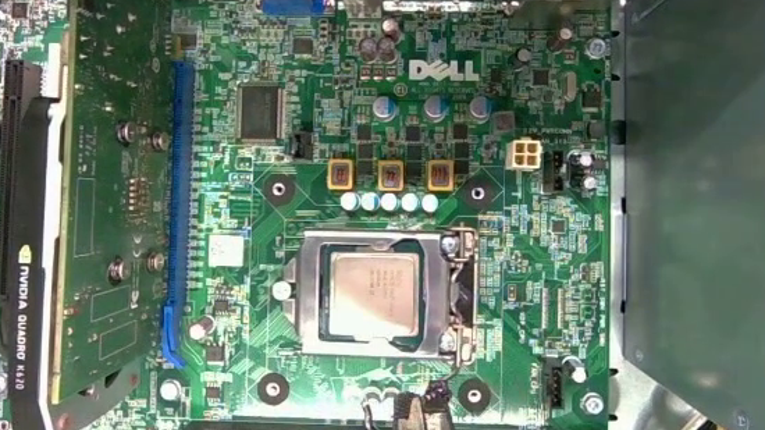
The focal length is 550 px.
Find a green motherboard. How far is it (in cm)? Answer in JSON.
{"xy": [383, 134], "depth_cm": 20.9}
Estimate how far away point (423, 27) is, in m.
0.21
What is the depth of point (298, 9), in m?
0.21
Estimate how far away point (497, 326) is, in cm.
20.5
